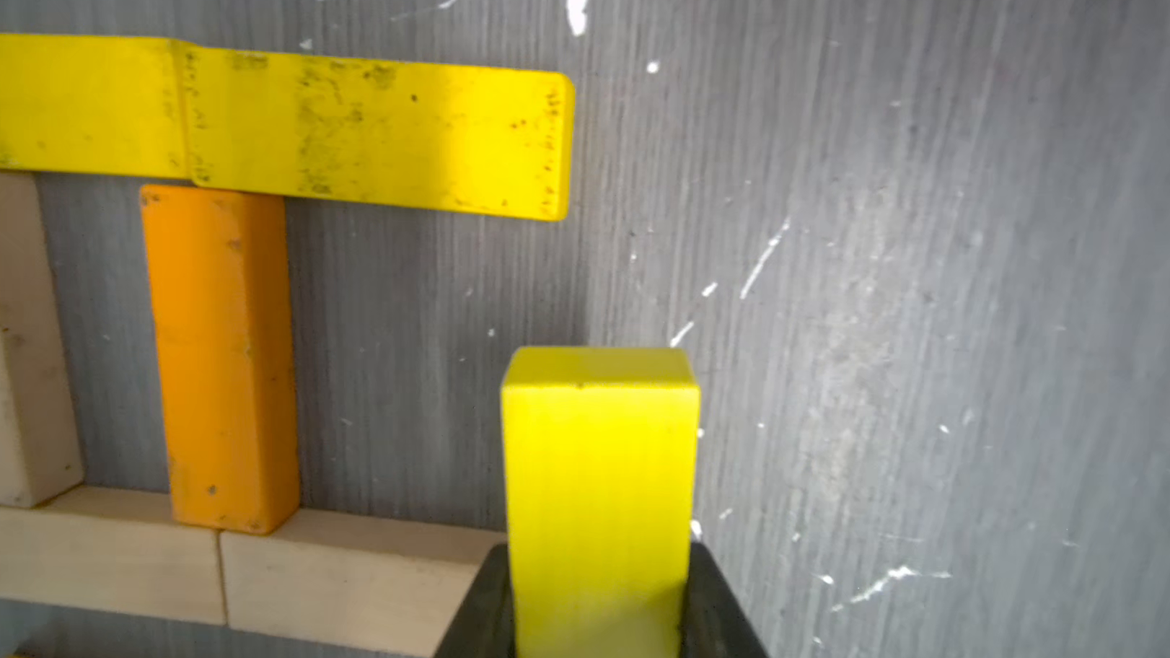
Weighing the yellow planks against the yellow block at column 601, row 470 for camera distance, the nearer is the yellow block.
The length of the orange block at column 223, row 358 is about 8.5 cm.
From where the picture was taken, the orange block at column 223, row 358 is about 12.4 cm away.
